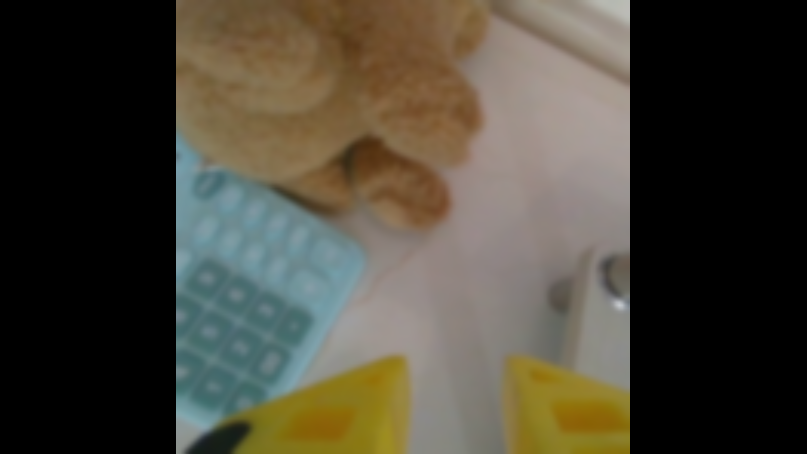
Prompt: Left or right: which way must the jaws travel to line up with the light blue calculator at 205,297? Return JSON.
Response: {"estimate": "left"}

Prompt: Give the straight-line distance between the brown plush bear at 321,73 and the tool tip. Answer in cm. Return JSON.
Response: {"estimate_cm": 12.9}

